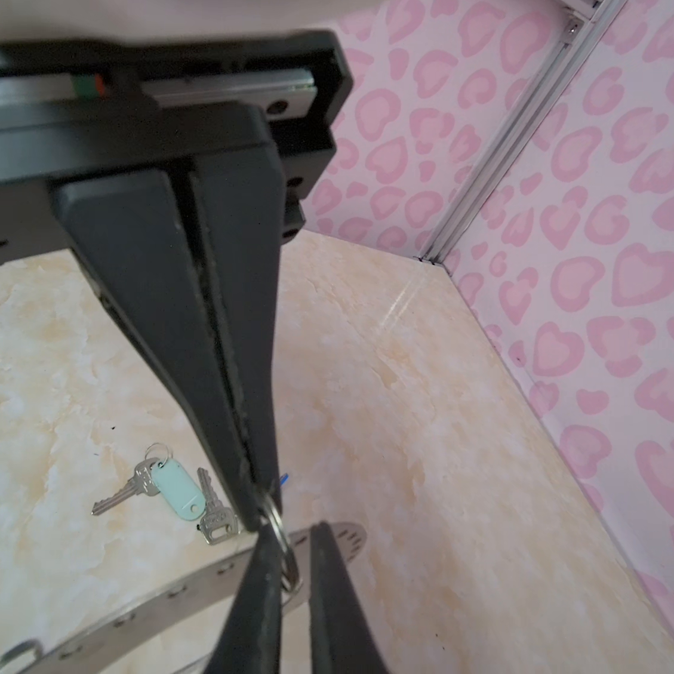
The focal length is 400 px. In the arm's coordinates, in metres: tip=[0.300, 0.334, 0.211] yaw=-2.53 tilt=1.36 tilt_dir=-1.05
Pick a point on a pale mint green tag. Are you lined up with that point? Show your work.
Pale mint green tag: pixel (182, 491)
Going straight down, the gripper lands: below the picture
Error right in the picture ≈ -0.014 m
Error up in the picture ≈ 0.109 m
Picture right, in the arm's axes = (cos(yaw), sin(yaw)) = (cos(-2.53), sin(-2.53)) = (-0.819, -0.574)
Picture up, in the arm's axes = (-sin(yaw), cos(yaw)) = (0.574, -0.819)
Move = error right × picture right + error up × picture up = -0.014 × (-0.819, -0.574) + 0.109 × (0.574, -0.819) = (0.074, -0.081) m
Target = tip + move = (0.300, 0.334) + (0.074, -0.081) = (0.374, 0.253) m
Length of the move = √(0.074² + (-0.081)²) = 0.110 m
Lined up (within 0.02 m)? 0.110 ≥ 0.02, so no
